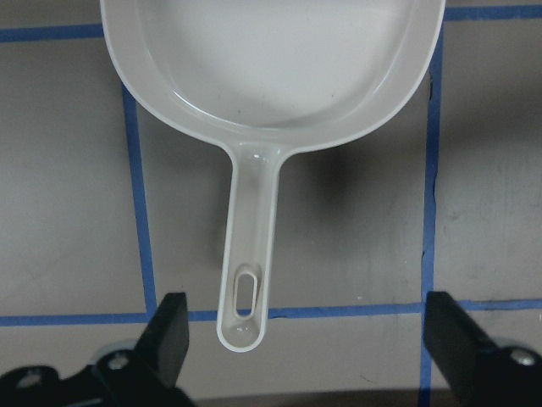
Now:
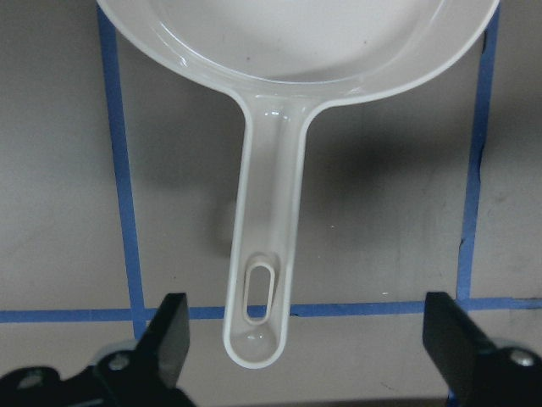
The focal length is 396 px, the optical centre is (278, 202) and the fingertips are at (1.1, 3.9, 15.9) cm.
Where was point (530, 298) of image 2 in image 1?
[486, 301]
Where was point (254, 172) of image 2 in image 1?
[240, 202]
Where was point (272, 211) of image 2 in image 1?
[255, 231]
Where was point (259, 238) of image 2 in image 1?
[245, 252]
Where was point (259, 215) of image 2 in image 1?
[245, 235]
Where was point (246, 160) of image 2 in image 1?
[233, 193]
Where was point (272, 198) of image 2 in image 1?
[254, 222]
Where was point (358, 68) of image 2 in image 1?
[327, 116]
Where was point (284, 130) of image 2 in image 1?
[264, 169]
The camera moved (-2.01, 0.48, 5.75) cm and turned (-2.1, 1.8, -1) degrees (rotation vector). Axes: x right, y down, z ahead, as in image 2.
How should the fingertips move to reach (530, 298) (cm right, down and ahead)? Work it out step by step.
In image 1: (486, 301)
Lens distortion: small
Without the rotation = (486, 301) rotated by (2.1, -1.8, 1) degrees = (467, 288)
Disparity in x = 467 - 530 = -63 px
Pixels from centre = 467 - 278 = 189 px
Depth = (focal length * move right - pixels from centre * move ahead) / disparity = (396 * (-2.01) - 189 * 5.75) / (-63) = (-795.96 - 1086.75) / (-63) = -1882.71 / (-63) = 29.9 cm
Right of the camera = (x - centre x) * depth / focal length = (530 - 278) * 29.9 / 396 = 19.0 cm
Down from the camera = (y - centre y) * depth / focal length = (298 - 202) * 29.9 / 396 = 7.2 cm
From the fingertips = (right, down, depth) - fingertips = (19.0, 7.2, 29.9) - (1.1, 3.9, 15.9) = (17.9, 3.3, 14.0) cm
Between the fingers? no
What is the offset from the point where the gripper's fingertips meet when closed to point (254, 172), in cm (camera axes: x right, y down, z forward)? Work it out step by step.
In image 1: (240, 202)
Lens distortion: small
Without the rotation = (240, 202) rotated by (2.1, -1.8, 1) degrees = (228, 187)
Disparity in x = 228 - 254 = -26 px
Pixels from centre = 228 - 278 = -50 px
Depth = (focal length * move right - pixels from centre * move ahead) / disparity = (396 * (-2.01) - (-50) * 5.75) / (-26) = (-795.96 - (-287.5)) / (-26) = -508.46 / (-26) = 19.6 cm
Right of the camera = (x - centre x) * depth / focal length = (254 - 278) * 19.6 / 396 = -1.2 cm
Down from the camera = (y - centre y) * depth / focal length = (172 - 202) * 19.6 / 396 = -1.5 cm
From the fingertips = (right, down, depth) - fingertips = (-1.2, -1.5, 19.6) - (1.1, 3.9, 15.9) = (-2.3, -5.4, 3.7) cm
Between the fingers? no
